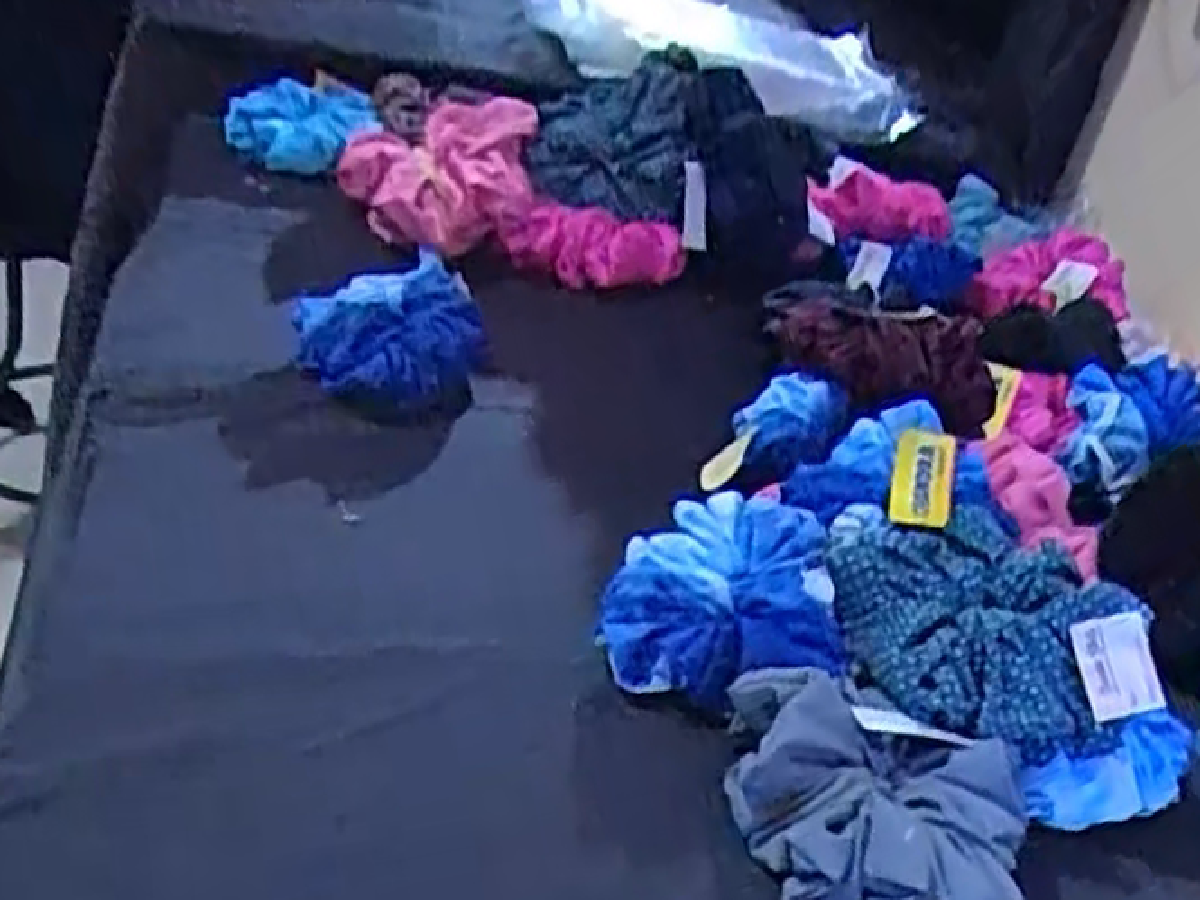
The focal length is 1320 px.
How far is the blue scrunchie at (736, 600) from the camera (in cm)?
59.7
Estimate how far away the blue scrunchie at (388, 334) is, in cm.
76.9
